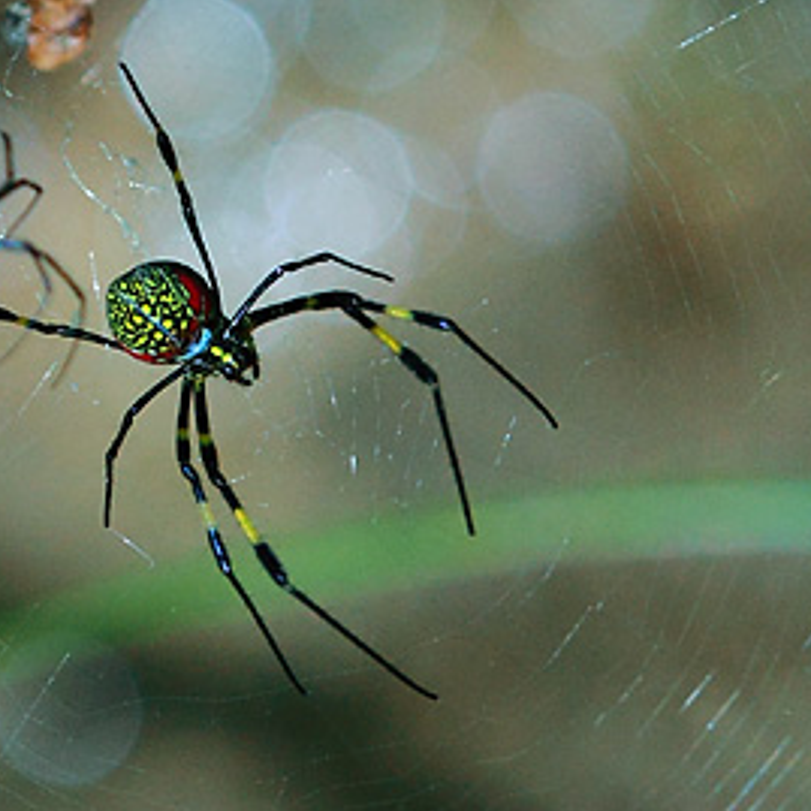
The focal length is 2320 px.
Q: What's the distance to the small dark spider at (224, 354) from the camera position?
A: Somewhere near 197 millimetres.
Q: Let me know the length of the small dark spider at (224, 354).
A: 58 millimetres, roughly.
